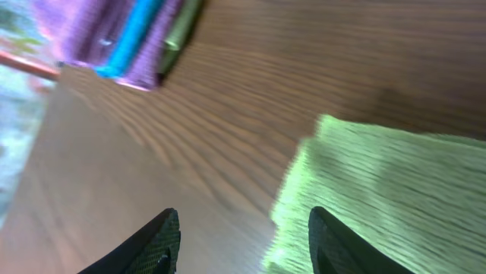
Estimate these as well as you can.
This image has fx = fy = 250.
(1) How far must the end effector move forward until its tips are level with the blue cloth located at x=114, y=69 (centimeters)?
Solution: 20
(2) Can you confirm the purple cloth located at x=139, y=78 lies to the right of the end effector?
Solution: Nope.
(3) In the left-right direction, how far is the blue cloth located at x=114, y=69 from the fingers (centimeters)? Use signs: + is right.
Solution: -14
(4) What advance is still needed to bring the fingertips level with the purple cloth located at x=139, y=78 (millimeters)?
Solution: 211
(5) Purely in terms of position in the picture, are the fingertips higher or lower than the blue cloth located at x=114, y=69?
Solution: Lower.
